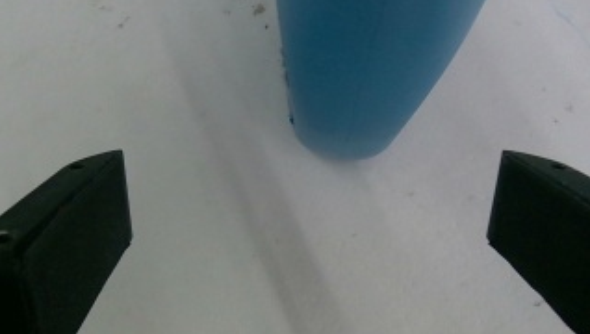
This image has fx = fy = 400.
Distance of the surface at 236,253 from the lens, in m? 0.170 meters
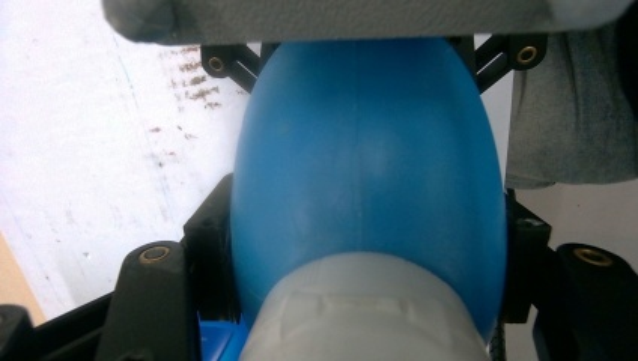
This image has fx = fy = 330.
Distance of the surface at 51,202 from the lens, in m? 0.327 meters
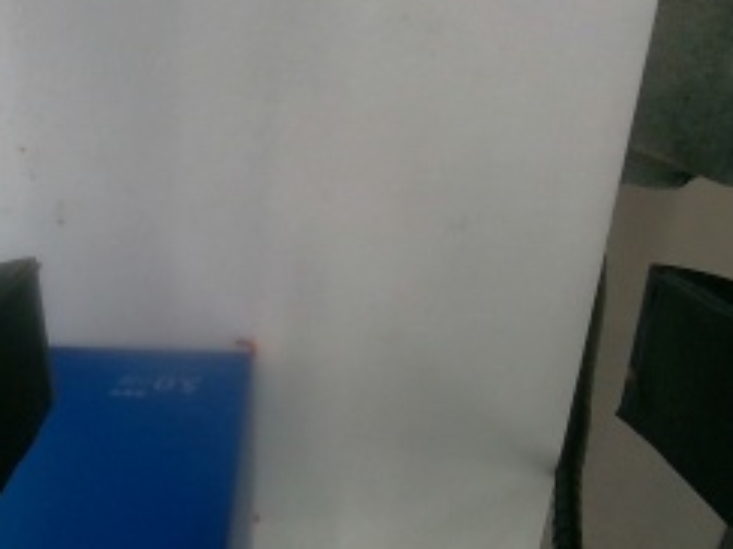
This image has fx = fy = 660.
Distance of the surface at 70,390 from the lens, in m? 0.238 meters
